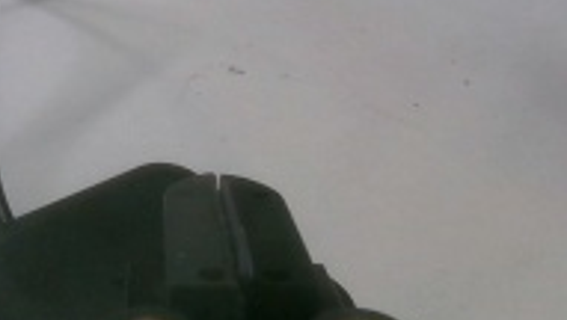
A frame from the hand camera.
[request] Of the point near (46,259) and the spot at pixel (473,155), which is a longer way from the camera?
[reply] Of the pair the point near (46,259) and the spot at pixel (473,155), the one farther out is the spot at pixel (473,155).
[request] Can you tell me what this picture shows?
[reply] A dark gripper reaches in from the lower left over a pale, mostly bare surface with a few small dark specks.
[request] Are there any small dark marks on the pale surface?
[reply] Yes, there are a few small dark marks on it.
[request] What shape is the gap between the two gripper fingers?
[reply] A thin, narrow slit
